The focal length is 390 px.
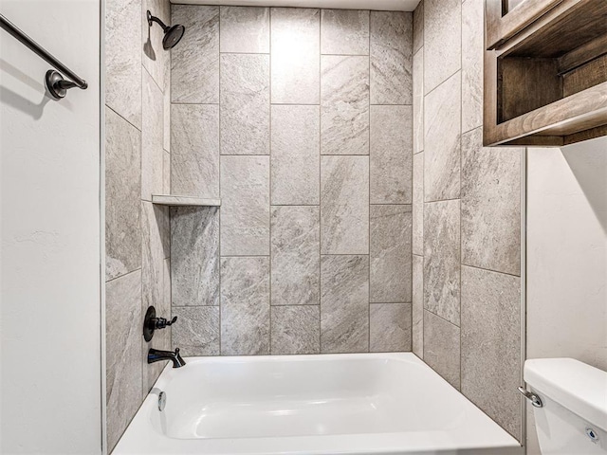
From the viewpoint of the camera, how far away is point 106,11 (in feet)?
4.03

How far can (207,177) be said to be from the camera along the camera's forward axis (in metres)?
2.15

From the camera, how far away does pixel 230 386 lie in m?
2.12

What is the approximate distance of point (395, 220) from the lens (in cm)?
224

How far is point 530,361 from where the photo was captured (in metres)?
1.07

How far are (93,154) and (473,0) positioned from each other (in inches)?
60.1

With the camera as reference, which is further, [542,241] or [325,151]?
[325,151]

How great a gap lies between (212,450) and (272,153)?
1455mm

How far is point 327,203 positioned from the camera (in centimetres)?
220

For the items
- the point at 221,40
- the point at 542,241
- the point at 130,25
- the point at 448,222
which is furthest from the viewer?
the point at 221,40

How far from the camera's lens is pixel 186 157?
2137 millimetres

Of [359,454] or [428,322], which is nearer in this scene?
[359,454]

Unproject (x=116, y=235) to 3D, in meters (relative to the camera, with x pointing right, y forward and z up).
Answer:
(-0.61, 1.28, -0.03)

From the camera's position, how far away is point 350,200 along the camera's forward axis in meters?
2.21

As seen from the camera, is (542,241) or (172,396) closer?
(542,241)

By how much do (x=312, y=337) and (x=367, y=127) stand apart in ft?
4.02

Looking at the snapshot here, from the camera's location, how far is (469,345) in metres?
1.60

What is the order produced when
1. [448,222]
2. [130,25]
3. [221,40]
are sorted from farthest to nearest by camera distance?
[221,40] > [448,222] > [130,25]

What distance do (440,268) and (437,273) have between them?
41 mm

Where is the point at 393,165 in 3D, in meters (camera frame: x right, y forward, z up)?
(0.51, 2.23, 0.35)

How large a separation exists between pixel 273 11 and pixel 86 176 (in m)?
1.57

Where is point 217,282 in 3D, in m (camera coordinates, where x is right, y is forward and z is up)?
(-0.47, 2.16, -0.31)

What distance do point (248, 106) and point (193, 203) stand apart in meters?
0.65
